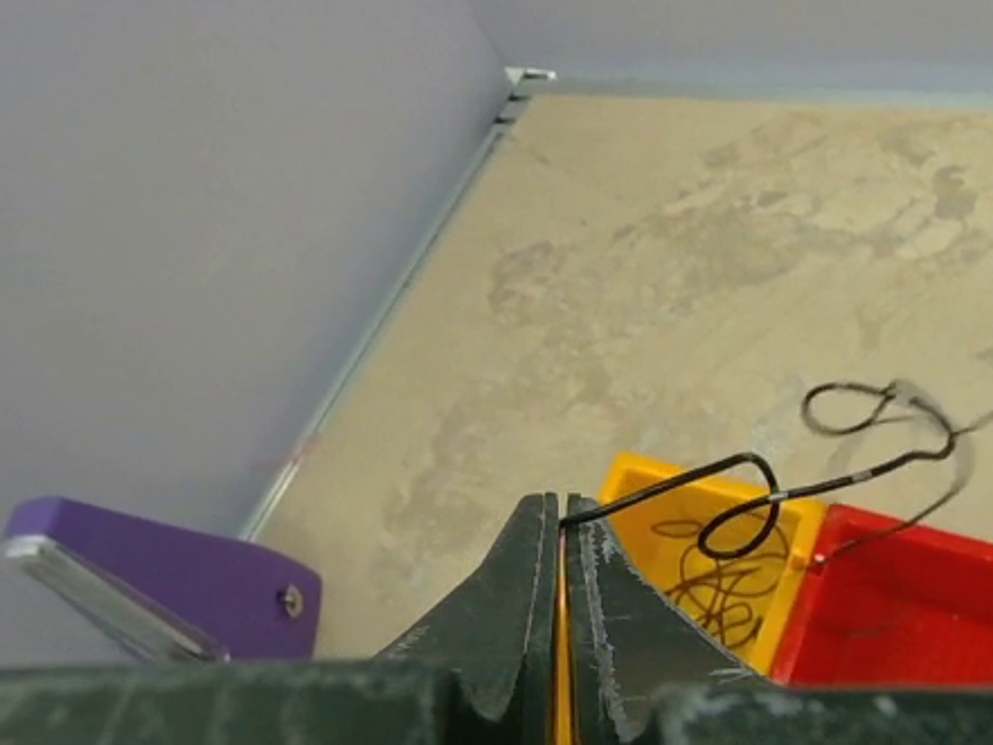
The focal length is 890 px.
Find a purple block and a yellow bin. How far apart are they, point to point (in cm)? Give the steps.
Purple block: at (176, 593), depth: about 52.1 cm
Yellow bin: at (741, 599), depth: about 49.5 cm
Offset in the image plane: about 32.9 cm
Depth offset = 52.1 - 49.5 = 2.6 cm
Distance = sqrt(offset in the image plane^2 + depth offset^2) = sqrt(32.9^2 + 2.6^2) = 33.0 cm
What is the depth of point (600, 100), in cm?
78.5
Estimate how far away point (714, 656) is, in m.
0.082
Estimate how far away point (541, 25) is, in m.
0.800
